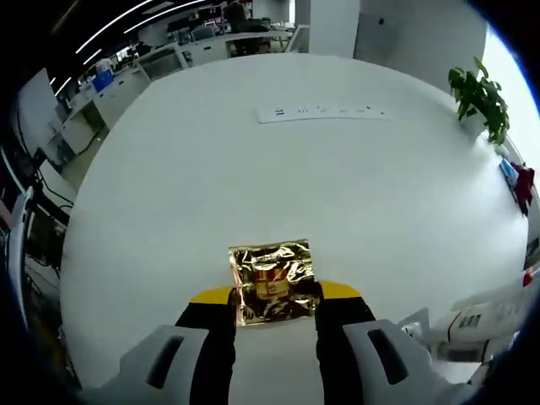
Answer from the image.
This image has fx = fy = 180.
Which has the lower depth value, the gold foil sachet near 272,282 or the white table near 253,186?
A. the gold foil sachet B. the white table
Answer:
A
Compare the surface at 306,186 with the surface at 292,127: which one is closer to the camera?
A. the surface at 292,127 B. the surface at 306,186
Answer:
B
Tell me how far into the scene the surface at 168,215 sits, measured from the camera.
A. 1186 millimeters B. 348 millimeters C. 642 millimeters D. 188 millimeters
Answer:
D
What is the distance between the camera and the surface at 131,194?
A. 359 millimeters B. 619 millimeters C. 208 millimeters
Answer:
C
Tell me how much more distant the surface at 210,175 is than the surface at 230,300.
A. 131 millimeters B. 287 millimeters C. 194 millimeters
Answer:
A
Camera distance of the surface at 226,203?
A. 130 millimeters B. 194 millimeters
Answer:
B
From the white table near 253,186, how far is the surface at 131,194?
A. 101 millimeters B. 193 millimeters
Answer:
B
